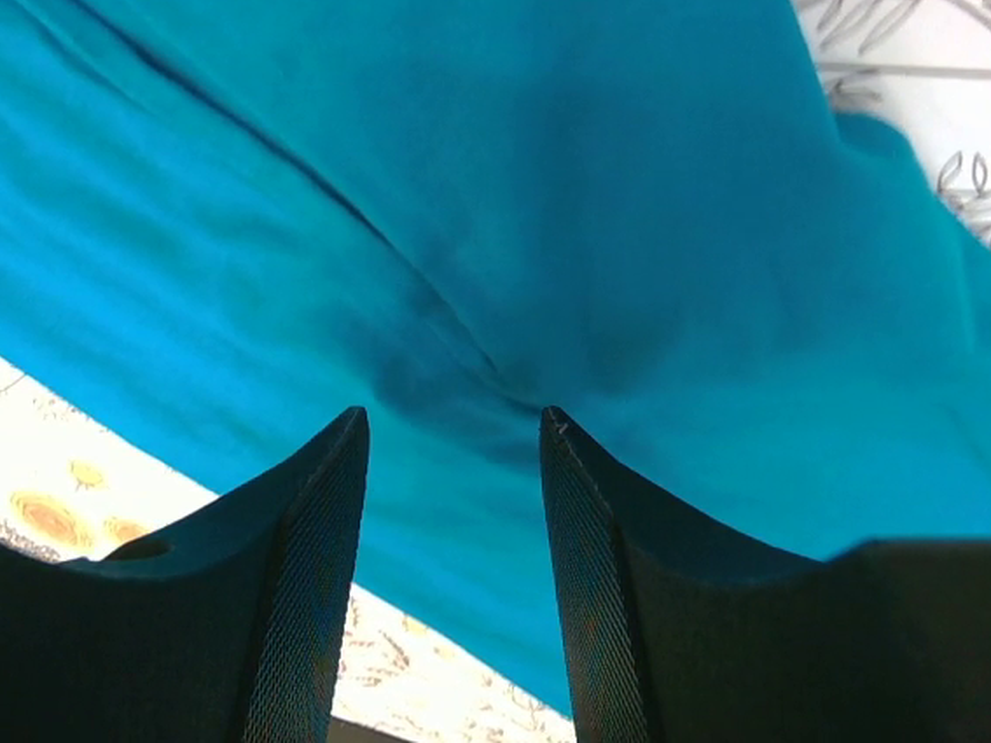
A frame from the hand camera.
- gripper advance needed to reach the blue fabric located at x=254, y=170: 3.7 cm
- the blue fabric horizontal side vs hand: Left
